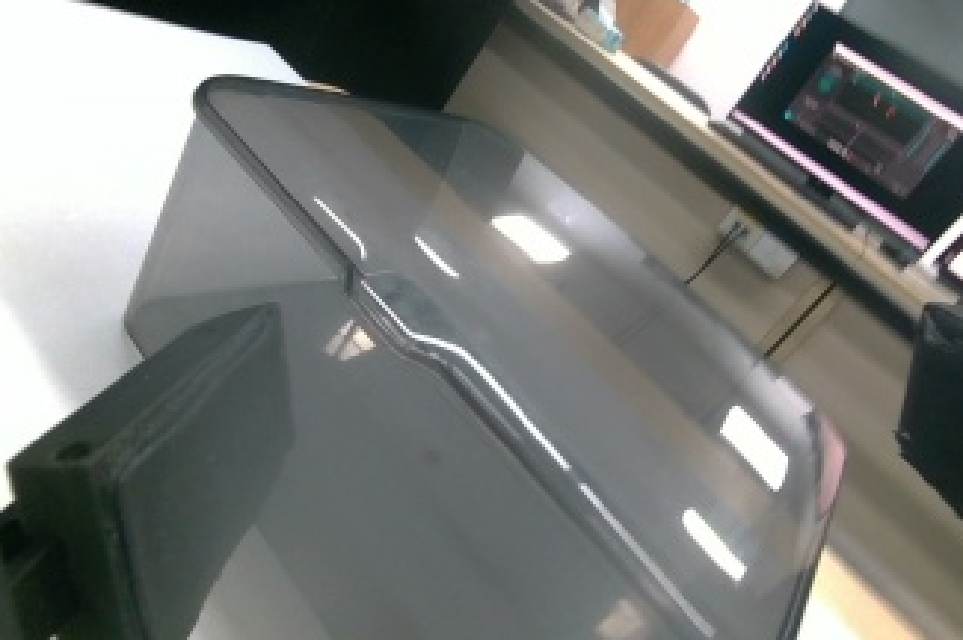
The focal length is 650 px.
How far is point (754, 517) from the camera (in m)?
0.175
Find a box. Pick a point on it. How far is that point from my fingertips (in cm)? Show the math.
Where the fingertips would meet: pixel (589, 321), depth ≈ 11.2 cm
Box: pixel (558, 478), depth ≈ 14.6 cm
Ahead = object depth - fingertip depth = 14.6 - 11.2 = 3.4 cm
Right of the fingertips ≈ -0.4 cm
Down from the fingertips ≈ 3.8 cm
Total distance = √(ahead² + right² + down²) = √(3.4² + (-0.4)² + 3.8²) = 5.1 cm
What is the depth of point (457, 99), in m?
1.723
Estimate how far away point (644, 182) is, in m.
1.497
